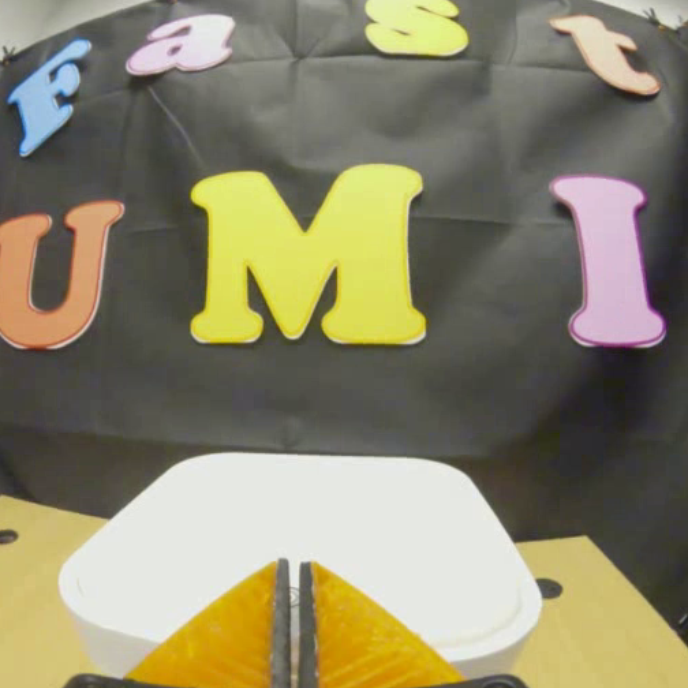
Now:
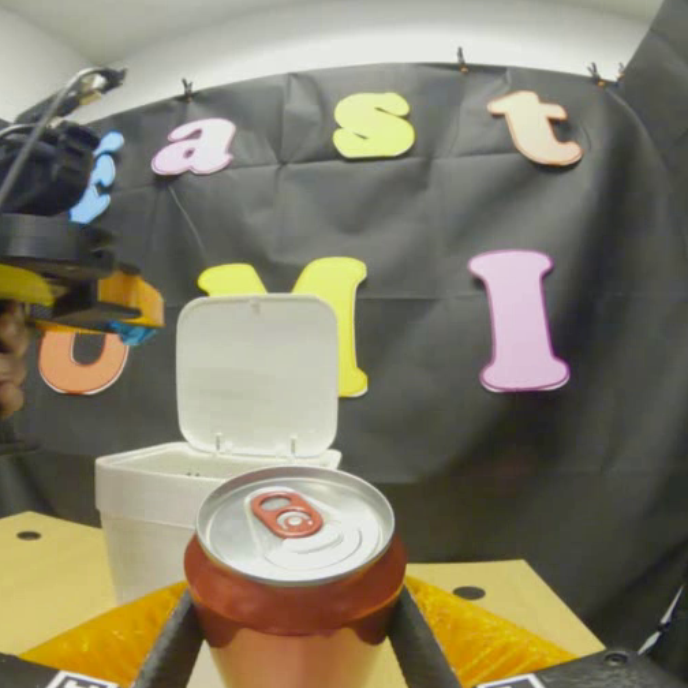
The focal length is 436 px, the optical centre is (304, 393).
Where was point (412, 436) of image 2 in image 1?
[483, 397]
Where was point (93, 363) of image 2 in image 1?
[57, 309]
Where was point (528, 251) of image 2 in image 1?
[618, 181]
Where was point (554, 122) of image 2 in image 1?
[625, 51]
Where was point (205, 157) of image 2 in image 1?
[196, 53]
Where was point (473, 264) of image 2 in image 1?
[555, 186]
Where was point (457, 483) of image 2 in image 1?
[531, 455]
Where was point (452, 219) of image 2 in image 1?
[522, 131]
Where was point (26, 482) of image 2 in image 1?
out of view
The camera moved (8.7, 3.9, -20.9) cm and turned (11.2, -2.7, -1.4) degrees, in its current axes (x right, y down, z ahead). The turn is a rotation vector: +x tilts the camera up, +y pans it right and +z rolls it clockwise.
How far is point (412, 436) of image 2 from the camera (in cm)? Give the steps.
In image 1: (483, 397)
Lens distortion: too large to triangulate
Depth by eye ≈ 77.7 cm
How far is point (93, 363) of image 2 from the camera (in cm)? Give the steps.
In image 1: (57, 309)
Lens distortion: too large to triangulate
Depth by eye ≈ 92.2 cm
